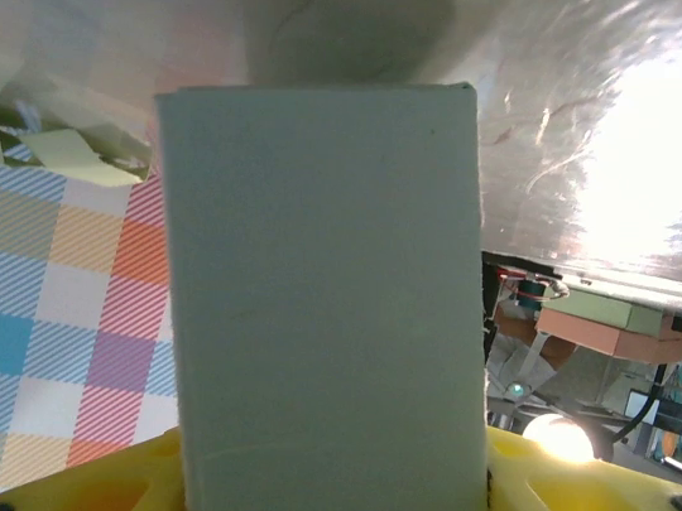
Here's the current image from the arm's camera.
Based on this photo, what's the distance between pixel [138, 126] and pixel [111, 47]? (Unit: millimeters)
125 mm.

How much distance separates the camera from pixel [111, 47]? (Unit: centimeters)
10.4 cm.

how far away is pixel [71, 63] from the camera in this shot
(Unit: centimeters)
13.0 cm.

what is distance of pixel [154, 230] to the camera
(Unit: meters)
0.751 m.

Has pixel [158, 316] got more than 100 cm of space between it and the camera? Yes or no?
No.

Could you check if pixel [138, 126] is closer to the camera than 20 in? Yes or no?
Yes.

